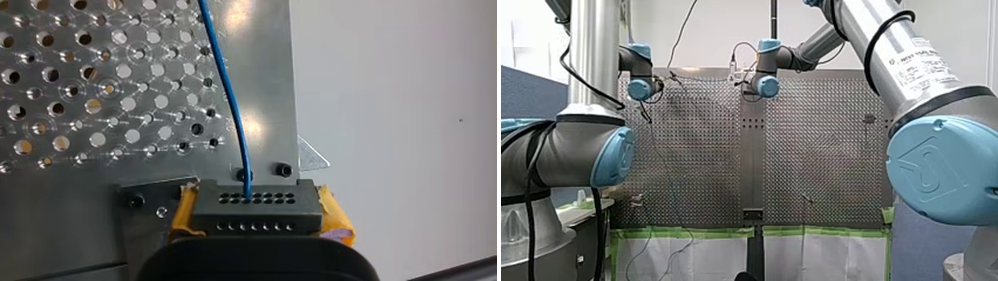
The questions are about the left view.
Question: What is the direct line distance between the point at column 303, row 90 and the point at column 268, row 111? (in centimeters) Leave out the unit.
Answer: 4.6

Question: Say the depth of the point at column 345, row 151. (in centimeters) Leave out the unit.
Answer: 29.6

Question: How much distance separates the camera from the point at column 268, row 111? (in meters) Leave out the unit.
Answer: 0.246

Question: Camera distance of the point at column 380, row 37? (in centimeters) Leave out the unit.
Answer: 29.2

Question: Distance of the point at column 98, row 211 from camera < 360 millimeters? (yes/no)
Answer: Yes

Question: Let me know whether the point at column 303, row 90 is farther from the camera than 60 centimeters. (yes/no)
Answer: No

